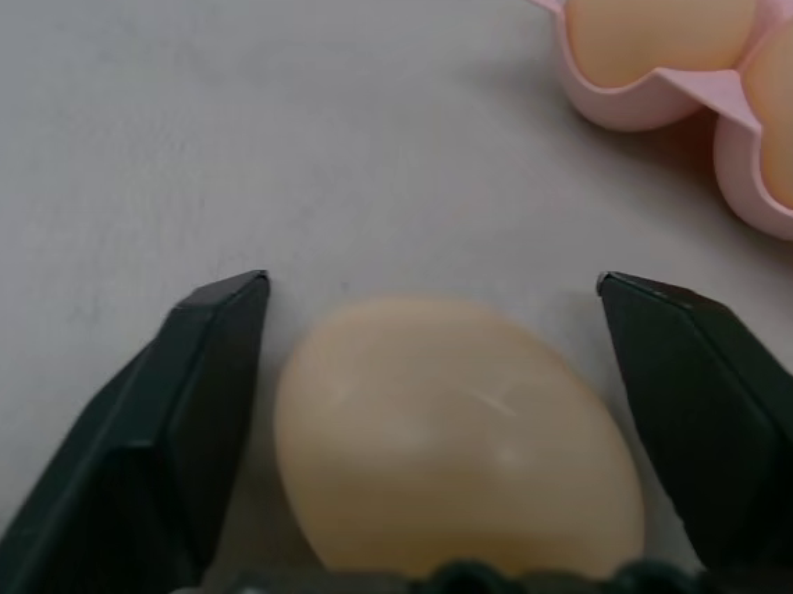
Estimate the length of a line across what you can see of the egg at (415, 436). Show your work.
Actual size ~ 4.7 cm
Opposite edges: (274, 436), (621, 436)
Size in the image = 621 - 274 = 347 px
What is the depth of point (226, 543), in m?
0.077
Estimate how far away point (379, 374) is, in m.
0.072
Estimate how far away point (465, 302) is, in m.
0.086
